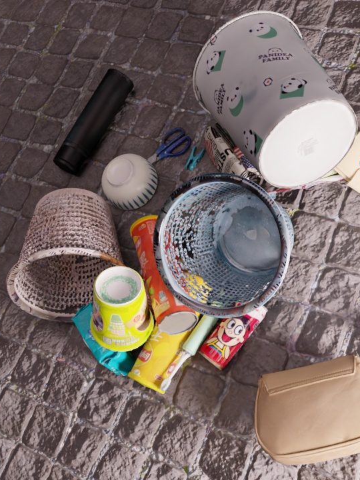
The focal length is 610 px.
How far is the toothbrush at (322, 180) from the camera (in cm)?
115.0
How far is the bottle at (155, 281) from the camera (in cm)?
114.6
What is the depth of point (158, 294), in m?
1.030
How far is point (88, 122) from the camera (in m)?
1.316
